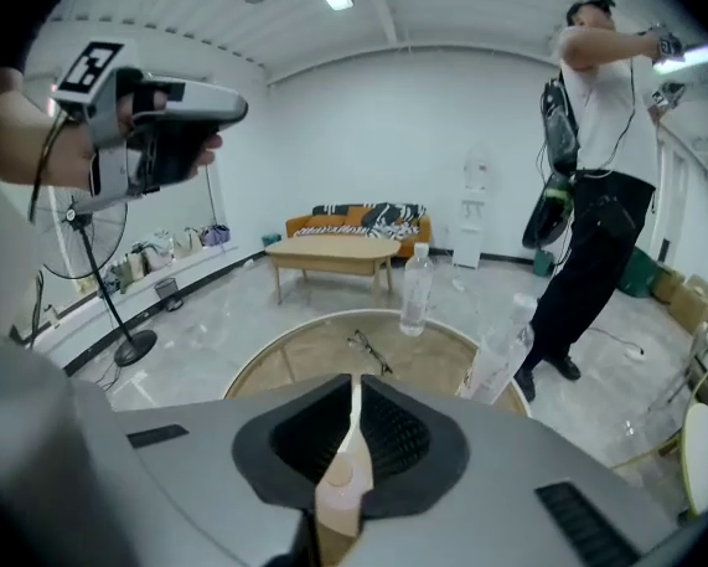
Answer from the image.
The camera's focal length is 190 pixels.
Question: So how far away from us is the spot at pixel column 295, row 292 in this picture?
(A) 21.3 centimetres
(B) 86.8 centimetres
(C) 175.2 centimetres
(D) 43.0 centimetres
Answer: C

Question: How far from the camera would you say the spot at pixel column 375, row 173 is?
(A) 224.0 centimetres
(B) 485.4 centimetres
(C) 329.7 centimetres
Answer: A

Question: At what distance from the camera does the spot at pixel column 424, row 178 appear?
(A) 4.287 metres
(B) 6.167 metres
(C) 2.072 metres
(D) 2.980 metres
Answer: C

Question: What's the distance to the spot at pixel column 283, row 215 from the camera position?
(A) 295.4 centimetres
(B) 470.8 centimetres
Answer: A

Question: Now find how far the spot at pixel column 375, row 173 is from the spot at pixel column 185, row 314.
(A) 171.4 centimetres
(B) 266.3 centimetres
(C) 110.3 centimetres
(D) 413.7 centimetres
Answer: B

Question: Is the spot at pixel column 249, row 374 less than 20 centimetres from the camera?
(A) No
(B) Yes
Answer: A

